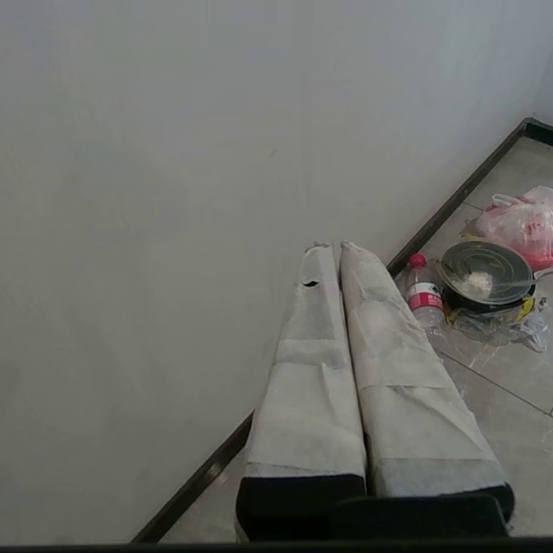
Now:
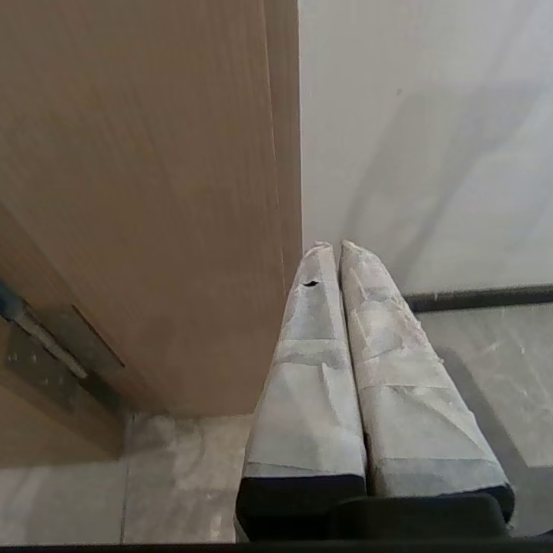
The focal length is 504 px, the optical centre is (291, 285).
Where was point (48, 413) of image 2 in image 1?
out of view
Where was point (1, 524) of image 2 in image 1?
out of view
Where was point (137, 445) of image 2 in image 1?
out of view
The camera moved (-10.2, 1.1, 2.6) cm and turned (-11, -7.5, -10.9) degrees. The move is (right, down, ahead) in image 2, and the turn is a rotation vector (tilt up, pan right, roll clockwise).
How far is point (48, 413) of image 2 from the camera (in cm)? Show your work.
Match in image 1: out of view, so can't triangulate
Depth by eye: about 51.5 cm
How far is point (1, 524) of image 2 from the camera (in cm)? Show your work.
Match in image 1: out of view, so can't triangulate
Depth by eye: about 67.5 cm
